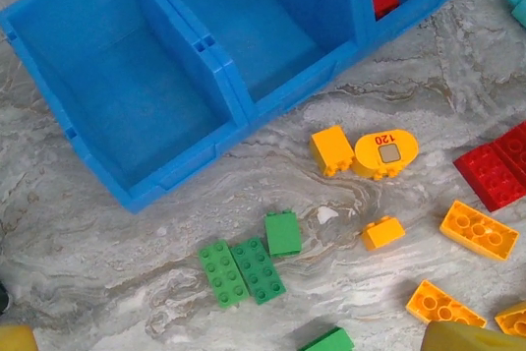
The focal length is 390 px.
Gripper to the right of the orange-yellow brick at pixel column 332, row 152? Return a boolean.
False
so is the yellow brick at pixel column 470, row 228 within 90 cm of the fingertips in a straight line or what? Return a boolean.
True
